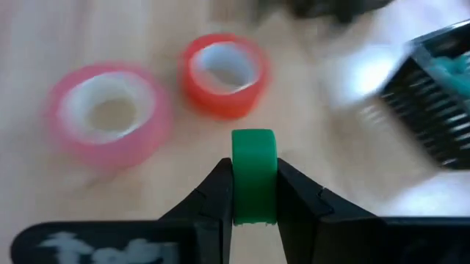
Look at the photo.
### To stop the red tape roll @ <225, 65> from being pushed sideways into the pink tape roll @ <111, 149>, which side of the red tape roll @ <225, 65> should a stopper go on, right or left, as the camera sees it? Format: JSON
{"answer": "left"}

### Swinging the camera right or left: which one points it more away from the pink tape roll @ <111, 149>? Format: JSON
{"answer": "right"}

